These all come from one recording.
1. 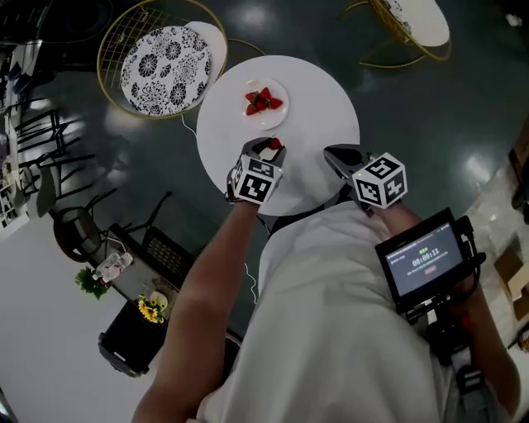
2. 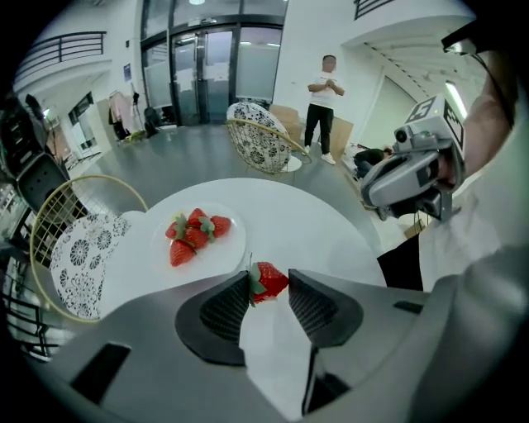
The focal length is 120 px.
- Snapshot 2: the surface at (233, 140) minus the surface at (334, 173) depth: -119 cm
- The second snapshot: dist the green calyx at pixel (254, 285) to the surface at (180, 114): 422 cm
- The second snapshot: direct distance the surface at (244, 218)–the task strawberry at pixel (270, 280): 14 cm
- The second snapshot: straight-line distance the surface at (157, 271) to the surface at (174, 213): 11 cm
